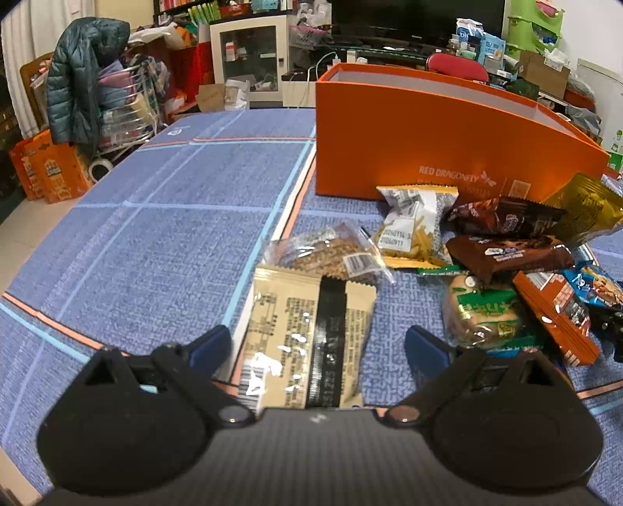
Between the orange box @ (428, 144) and the green packet @ (483, 315), the one closer to the camera is the green packet.
Between the surface at (422, 337) and the surface at (183, 224), the one closer to the camera is the surface at (422, 337).
Between the surface at (258, 262) and the surface at (220, 340), the one closer to the camera is the surface at (220, 340).
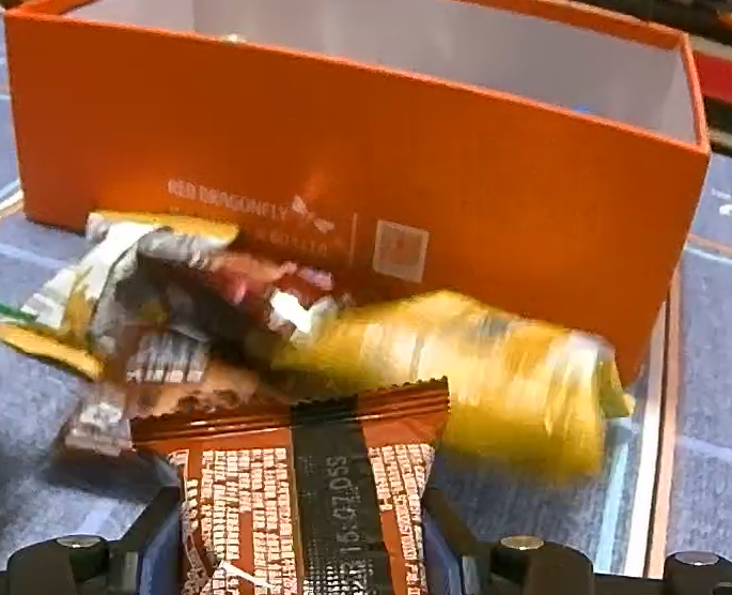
Between the surface at (609, 18) and the orange-brown snack packet @ (307, 540), the one closer to the camera is the orange-brown snack packet @ (307, 540).
Between the surface at (422, 531) and the surface at (395, 272), the one closer to the camera is the surface at (422, 531).
Between the surface at (247, 534) and the surface at (632, 161), the one closer to the camera is the surface at (247, 534).
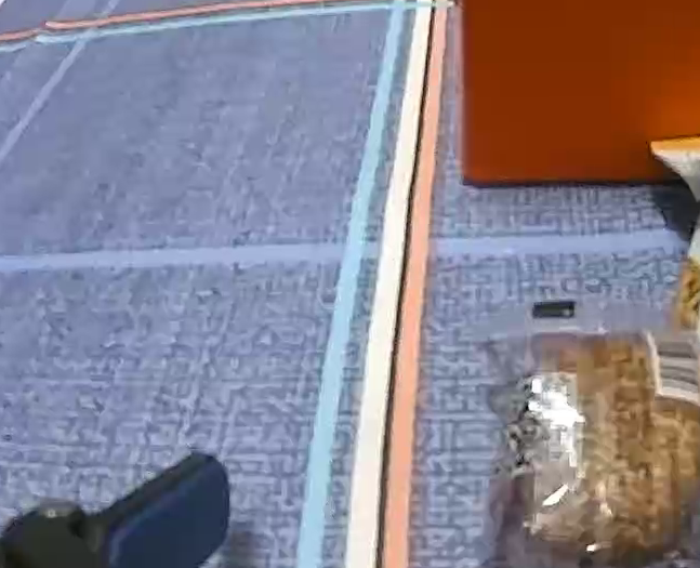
Between the surface at (298, 510) and the blue worktop @ (95, 221), the one closer to the camera is the surface at (298, 510).
Between the surface at (387, 71) and the surface at (654, 45), the one closer to the camera is the surface at (654, 45).
Between the surface at (645, 198) and the surface at (341, 124), the one closer to the camera is the surface at (645, 198).
